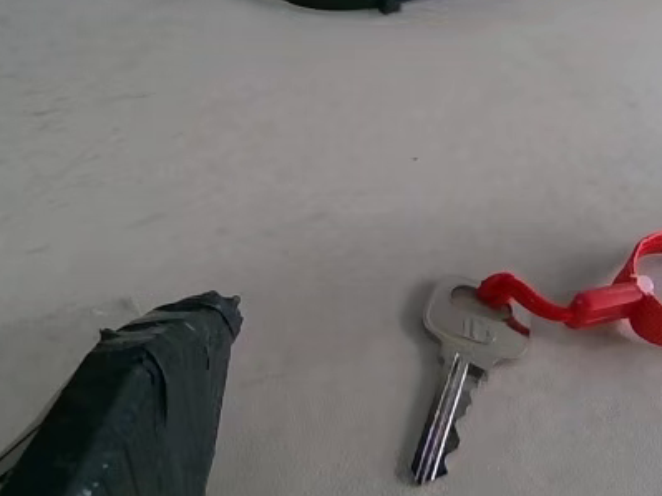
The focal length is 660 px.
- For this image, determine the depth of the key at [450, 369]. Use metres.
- 0.137 metres
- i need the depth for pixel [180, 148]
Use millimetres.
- 174 millimetres
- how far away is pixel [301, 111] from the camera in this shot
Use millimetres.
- 190 millimetres
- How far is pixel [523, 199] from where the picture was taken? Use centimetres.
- 17.7 centimetres
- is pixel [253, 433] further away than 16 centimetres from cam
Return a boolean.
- False
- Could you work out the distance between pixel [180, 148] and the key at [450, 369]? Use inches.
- 3.6 inches
